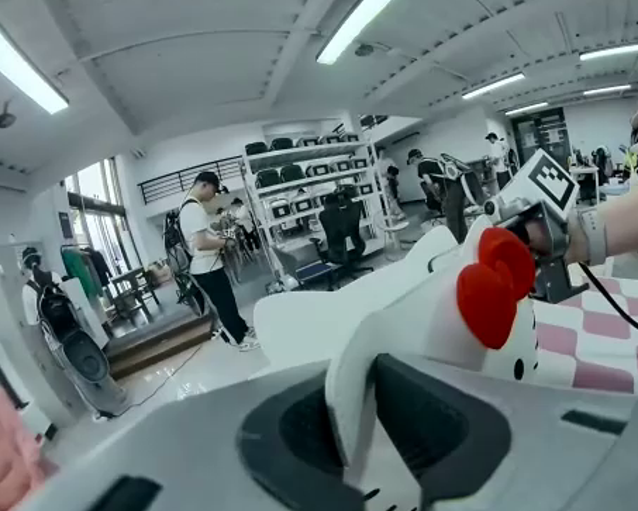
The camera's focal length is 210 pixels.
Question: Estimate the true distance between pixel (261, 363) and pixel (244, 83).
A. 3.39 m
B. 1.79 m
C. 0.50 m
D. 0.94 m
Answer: A. 3.39 m

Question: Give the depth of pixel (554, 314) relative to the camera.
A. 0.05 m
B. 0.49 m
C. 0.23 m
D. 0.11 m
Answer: C. 0.23 m

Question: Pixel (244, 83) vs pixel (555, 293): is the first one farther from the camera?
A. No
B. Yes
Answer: B. Yes

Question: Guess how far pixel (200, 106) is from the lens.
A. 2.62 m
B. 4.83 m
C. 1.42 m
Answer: A. 2.62 m

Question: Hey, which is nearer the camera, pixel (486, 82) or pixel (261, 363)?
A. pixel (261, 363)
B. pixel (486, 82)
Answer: A. pixel (261, 363)

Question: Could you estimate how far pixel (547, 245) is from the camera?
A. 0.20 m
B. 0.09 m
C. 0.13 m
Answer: C. 0.13 m

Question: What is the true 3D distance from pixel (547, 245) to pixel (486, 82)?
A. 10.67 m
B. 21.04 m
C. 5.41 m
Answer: C. 5.41 m

